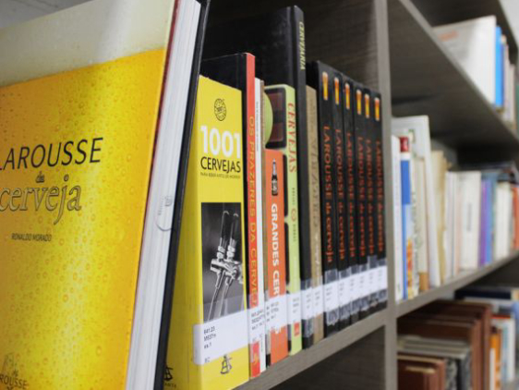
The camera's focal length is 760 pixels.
The depth of the black book located at (279, 69) is 78.2 centimetres.
distance from pixel (55, 119) to the black book located at (279, 69) is roughly 23.6 centimetres
The white book located at (424, 152) sits 110.2 centimetres from the camera.
The orange book located at (275, 258) lies at roughly 73.1 centimetres from the camera.
Of pixel (377, 290) and pixel (132, 208), the one nearer the lens is pixel (132, 208).
Pixel (63, 268) appears at a camera distance of 62.0 centimetres.
The camera sees pixel (55, 119) at a depth of 65.2 centimetres.
